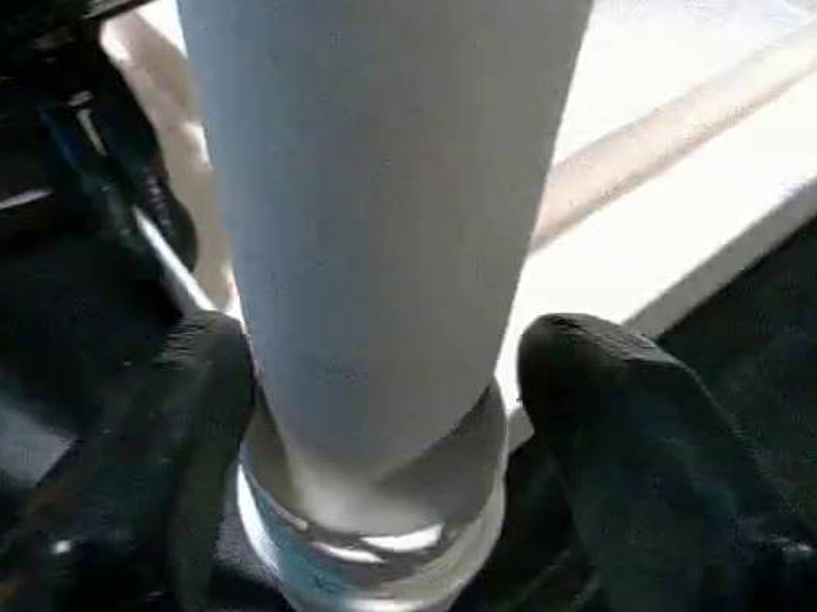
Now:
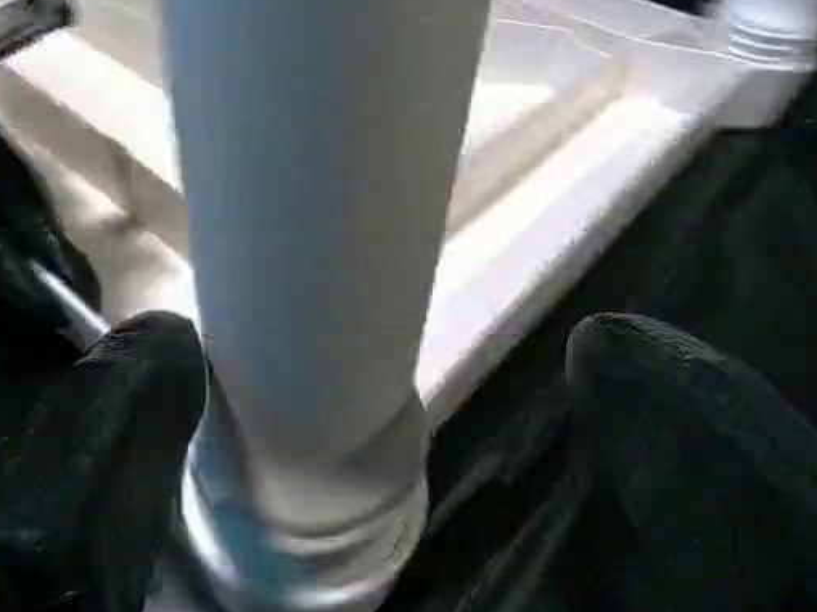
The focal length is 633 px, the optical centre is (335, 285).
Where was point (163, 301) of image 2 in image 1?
hidden
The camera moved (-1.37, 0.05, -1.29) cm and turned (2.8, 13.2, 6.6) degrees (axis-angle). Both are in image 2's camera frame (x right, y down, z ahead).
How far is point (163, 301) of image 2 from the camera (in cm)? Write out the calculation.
In image 1: hidden, so can't triangulate
Depth: about 22.6 cm
